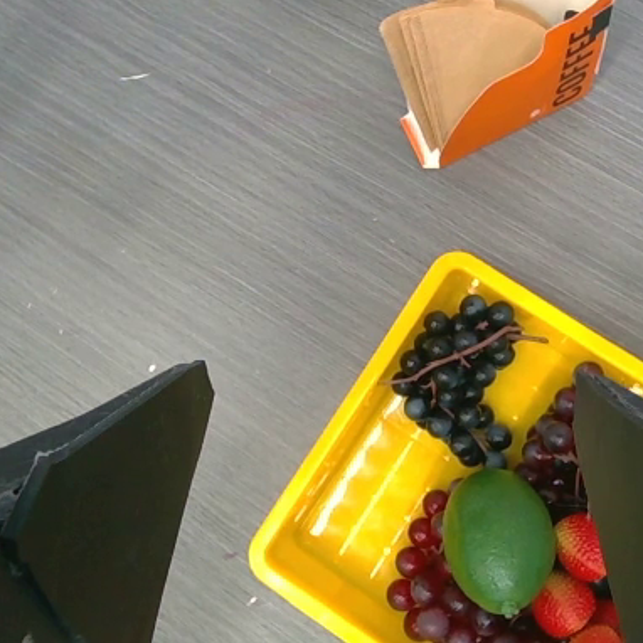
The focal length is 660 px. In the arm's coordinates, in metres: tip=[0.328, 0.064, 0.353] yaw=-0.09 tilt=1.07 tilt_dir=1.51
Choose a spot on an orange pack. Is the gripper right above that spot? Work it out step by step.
Orange pack: at (541, 71)
Going straight down, the gripper lands at: (422, 417)
Offset right in the picture ≈ 0.080 m
Offset up in the picture ≈ 0.223 m
Picture right, in the arm's axes = (cos(yaw), sin(yaw)) = (cos(-0.09), sin(-0.09)) = (0.996, -0.090)
Picture up, in the arm's axes = (-sin(yaw), cos(yaw)) = (0.090, 0.996)
Move = offset right × picture right + offset up × picture up = 0.080 × (0.996, -0.090) + 0.223 × (0.090, 0.996) = (0.100, 0.215) m
Target = tip + move = (0.328, 0.064) + (0.100, 0.215) = (0.428, 0.279) m
Length of the move = √(0.100² + 0.215²) = 0.237 m
Lined up (within 0.02 m)? 0.237 ≥ 0.02, so no
